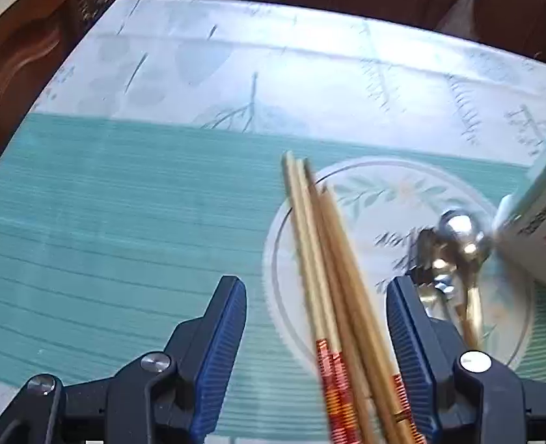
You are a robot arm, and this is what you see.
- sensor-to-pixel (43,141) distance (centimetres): 30.8
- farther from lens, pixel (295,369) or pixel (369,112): pixel (369,112)
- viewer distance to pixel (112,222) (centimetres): 27.3
